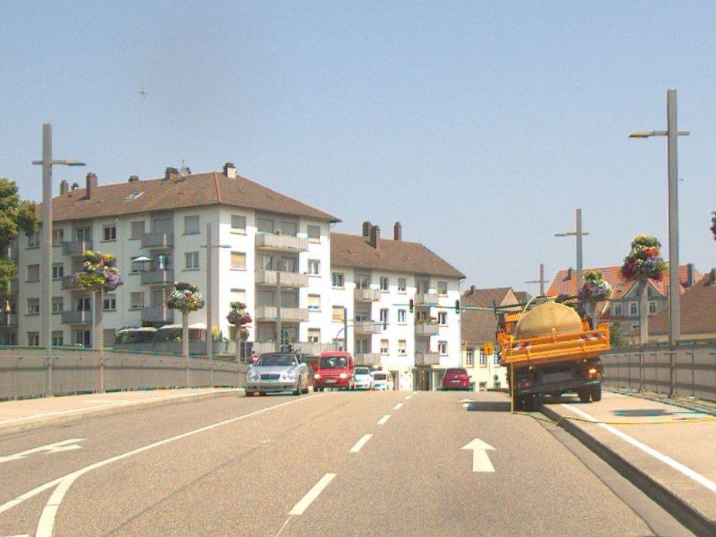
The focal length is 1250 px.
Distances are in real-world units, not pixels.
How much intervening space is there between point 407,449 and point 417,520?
23.3 ft

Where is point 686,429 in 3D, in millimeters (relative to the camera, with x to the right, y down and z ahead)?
(4961, 2317, 18672)

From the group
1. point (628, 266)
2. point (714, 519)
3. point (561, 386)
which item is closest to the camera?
point (714, 519)

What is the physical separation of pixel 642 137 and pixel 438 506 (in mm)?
19942

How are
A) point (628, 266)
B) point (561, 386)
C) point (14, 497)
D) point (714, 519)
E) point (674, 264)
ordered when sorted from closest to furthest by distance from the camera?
point (714, 519), point (14, 497), point (561, 386), point (674, 264), point (628, 266)

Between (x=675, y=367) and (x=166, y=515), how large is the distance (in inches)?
809

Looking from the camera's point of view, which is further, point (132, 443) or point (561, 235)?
point (561, 235)

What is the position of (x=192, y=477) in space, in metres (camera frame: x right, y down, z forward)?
(-1.84, 2.22, 13.96)

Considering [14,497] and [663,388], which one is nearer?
[14,497]

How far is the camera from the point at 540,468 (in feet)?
48.9

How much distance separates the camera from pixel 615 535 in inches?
382

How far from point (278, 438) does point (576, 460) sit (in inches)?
205

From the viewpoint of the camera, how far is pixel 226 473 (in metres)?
14.2

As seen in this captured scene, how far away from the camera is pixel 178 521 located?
10330mm

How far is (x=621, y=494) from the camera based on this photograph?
12.3 metres

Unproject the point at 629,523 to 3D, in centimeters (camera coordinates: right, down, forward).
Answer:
(227, 203, 1032)

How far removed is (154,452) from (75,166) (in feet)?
59.1

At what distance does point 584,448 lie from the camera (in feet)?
58.2

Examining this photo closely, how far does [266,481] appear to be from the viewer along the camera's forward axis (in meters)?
13.3

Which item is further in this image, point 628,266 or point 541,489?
point 628,266

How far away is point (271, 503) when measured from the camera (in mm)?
11480

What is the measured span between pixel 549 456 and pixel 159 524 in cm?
758

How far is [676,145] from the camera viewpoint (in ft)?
97.5
